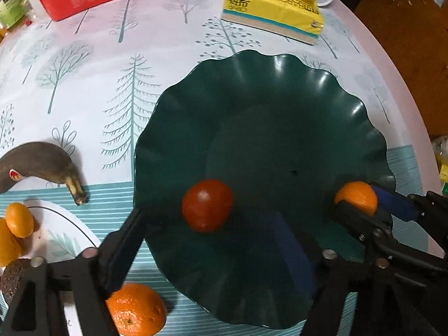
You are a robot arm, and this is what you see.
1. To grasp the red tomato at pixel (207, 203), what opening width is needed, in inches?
1.4
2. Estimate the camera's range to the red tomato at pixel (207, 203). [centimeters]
12.3
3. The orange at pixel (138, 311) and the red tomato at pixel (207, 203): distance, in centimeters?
8.6
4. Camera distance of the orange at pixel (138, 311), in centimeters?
9.6
